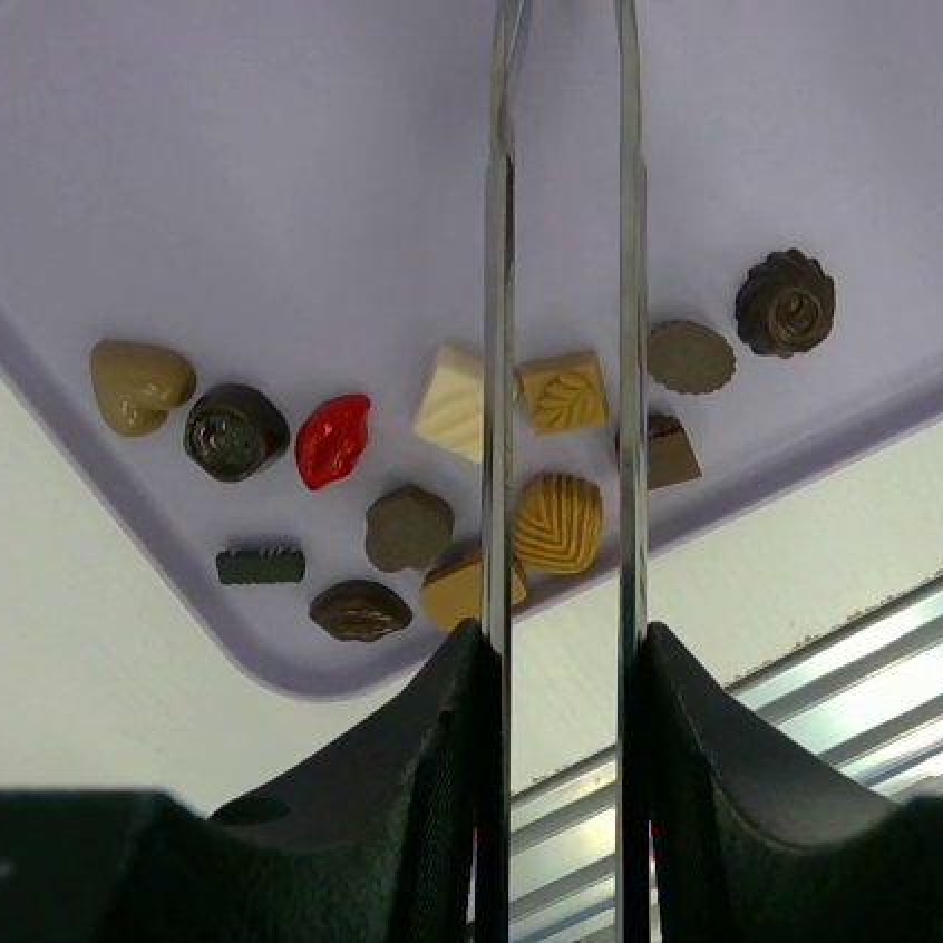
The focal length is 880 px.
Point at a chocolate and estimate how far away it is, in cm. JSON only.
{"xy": [785, 306], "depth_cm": 23.7}
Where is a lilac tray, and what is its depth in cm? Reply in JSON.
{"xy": [239, 183], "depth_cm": 23.8}
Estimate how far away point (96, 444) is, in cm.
26.4
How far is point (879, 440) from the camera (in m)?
0.26
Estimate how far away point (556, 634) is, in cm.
29.8
